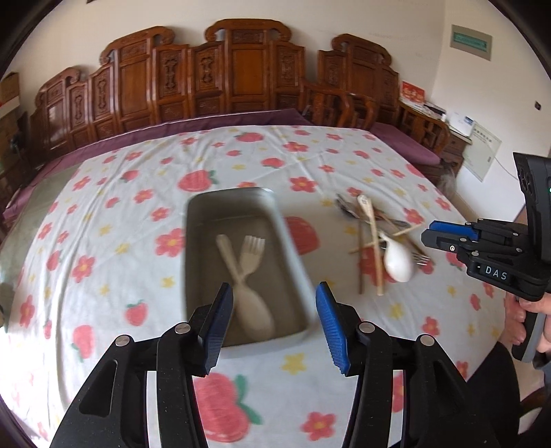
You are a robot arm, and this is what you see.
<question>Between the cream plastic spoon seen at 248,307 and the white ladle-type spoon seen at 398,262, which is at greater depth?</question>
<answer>The white ladle-type spoon, by depth.</answer>
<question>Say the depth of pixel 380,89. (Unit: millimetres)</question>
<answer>About 1155 millimetres.</answer>
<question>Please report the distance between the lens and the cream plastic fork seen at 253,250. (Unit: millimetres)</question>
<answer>The cream plastic fork seen at 253,250 sits about 269 millimetres away.</answer>
